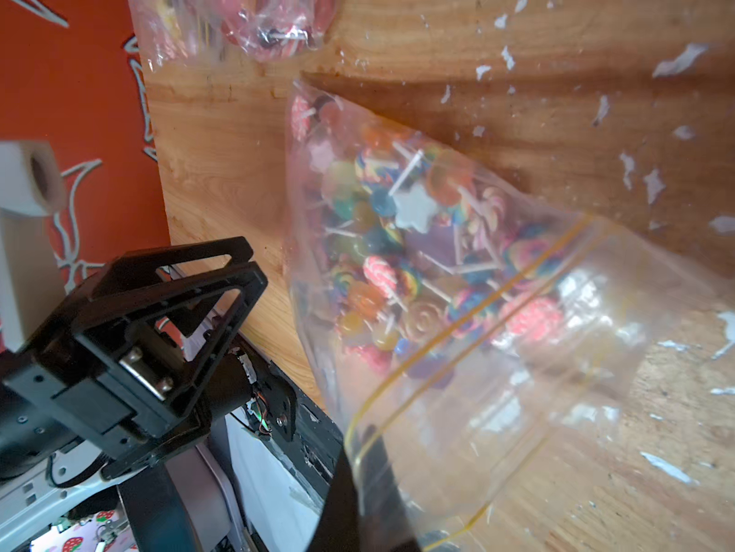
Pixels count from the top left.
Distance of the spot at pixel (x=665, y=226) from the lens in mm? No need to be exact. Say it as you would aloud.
One hundred nine millimetres.

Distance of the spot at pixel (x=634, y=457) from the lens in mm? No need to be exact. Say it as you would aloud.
One hundred thirty-three millimetres.

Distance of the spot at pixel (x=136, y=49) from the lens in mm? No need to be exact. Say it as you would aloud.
Four hundred fifty-nine millimetres.

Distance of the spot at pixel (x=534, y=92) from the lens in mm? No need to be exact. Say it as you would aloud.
One hundred twenty-five millimetres.

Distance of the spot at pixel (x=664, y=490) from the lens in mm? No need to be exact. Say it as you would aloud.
One hundred twenty-nine millimetres.

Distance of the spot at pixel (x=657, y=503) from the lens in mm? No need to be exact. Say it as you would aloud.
One hundred thirty-two millimetres.

